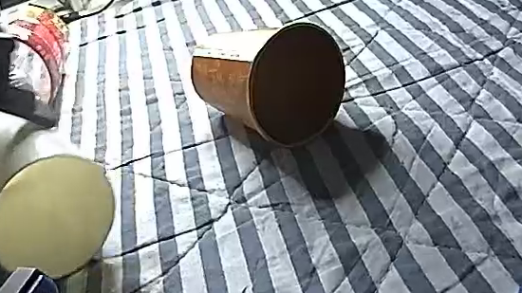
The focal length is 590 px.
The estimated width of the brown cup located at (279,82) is 0.091m.
